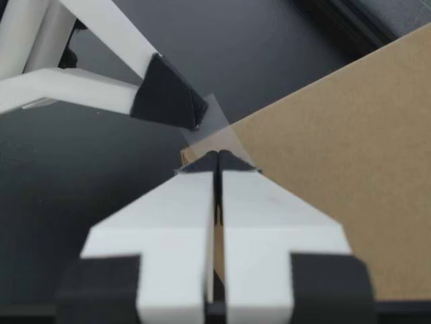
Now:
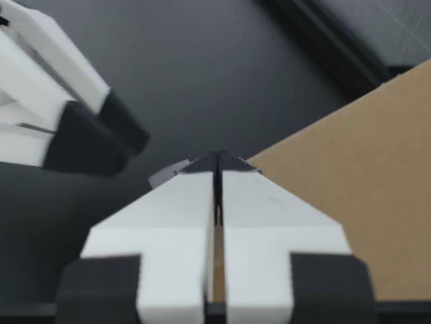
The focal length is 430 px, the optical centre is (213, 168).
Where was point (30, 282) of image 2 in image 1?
[50, 238]
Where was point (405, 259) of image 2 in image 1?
[424, 195]
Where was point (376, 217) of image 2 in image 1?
[396, 156]
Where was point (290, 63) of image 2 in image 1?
[304, 33]
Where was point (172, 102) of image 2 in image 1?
[187, 69]
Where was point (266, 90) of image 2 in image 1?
[280, 58]
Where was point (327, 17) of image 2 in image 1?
out of view
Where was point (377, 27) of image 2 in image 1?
out of view
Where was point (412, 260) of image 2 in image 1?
out of view
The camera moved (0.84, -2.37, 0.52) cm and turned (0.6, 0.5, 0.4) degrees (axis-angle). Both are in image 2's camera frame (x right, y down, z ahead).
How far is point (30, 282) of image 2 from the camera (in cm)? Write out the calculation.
Same point in image 1: (50, 238)
Lens distortion: small
With the camera's turn undone = (50, 238) rotated by (-0.6, -0.5, -0.4) degrees = (46, 244)
Disparity in y = 244 - 282 = -38 px
Pixels from centre = 244 - 168 = 76 px
Depth = (focal length * move down - pixels from centre * move ahead) / disparity = (430 * (-2.37) - 76 * 0.52) / (-38) = (-1019.1 - 39.52) / (-38) = -1058.62 / (-38) = 27.9 cm
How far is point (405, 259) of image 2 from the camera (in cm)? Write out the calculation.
Same point in image 1: (424, 195)
Lens distortion: small
With the camera's turn undone = (424, 195) rotated by (-0.6, -0.5, -0.4) degrees = (420, 198)
Disparity in y = 198 - 259 = -61 px
Pixels from centre = 198 - 168 = 30 px
Depth = (focal length * move down - pixels from centre * move ahead) / disparity = (430 * (-2.37) - 30 * 0.52) / (-61) = (-1019.1 - 15.6) / (-61) = -1034.7 / (-61) = 17.0 cm
